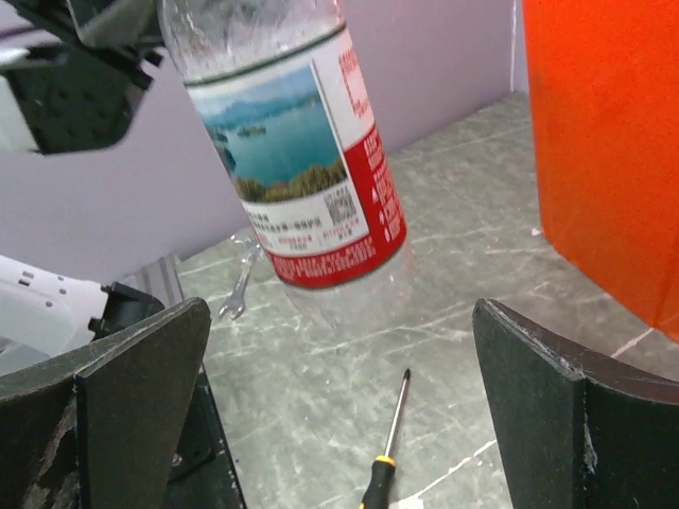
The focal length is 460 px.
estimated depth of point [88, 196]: 65.8 centimeters
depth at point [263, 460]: 44.6 centimeters
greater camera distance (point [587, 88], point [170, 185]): point [170, 185]
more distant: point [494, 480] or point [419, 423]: point [419, 423]
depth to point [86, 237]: 68.9 centimeters
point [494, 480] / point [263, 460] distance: 21.4 centimeters
